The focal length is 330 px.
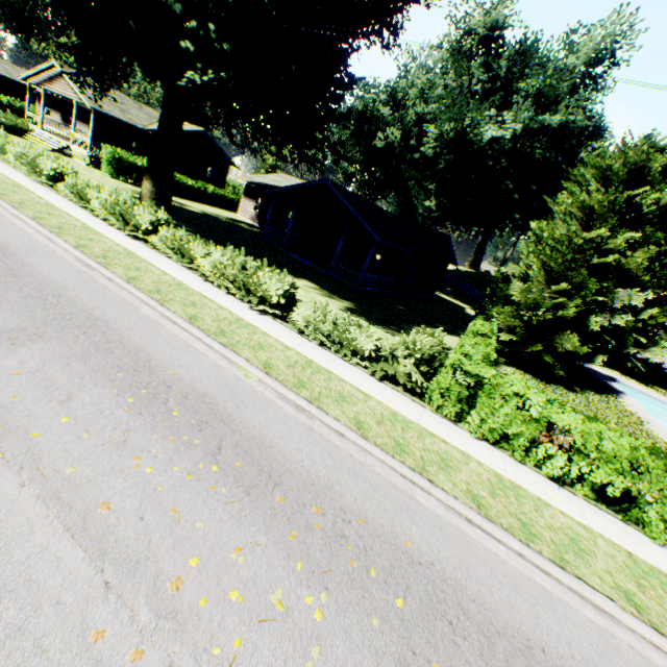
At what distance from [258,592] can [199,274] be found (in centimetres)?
1123

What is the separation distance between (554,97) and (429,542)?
37746mm

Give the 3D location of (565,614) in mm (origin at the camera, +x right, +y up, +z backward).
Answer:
(3455, -4185, -4969)

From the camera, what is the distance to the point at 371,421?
7672mm

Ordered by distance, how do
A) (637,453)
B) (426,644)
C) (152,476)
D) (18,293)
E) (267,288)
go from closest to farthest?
1. (426,644)
2. (152,476)
3. (18,293)
4. (637,453)
5. (267,288)

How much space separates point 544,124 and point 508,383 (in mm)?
29795

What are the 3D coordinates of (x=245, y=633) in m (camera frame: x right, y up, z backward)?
(-0.88, -2.99, -3.33)

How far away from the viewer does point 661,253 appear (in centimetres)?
3077

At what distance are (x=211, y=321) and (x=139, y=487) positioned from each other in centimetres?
563

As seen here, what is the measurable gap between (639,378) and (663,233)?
15.3m

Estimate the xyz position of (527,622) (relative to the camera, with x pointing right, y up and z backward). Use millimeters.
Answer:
(2686, -3997, -4609)

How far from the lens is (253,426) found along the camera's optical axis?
618cm

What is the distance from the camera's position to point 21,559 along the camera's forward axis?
10.5 feet

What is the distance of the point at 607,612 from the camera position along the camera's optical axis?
17.4 ft

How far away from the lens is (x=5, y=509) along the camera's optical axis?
3.53 metres

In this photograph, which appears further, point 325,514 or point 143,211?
point 143,211

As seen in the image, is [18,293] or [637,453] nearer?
[18,293]

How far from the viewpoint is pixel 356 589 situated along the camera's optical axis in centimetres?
414

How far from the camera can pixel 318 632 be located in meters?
3.57

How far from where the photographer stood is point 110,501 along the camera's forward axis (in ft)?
13.1

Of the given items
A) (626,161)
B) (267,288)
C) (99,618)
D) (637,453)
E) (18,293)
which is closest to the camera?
(99,618)

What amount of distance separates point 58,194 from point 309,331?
581 inches
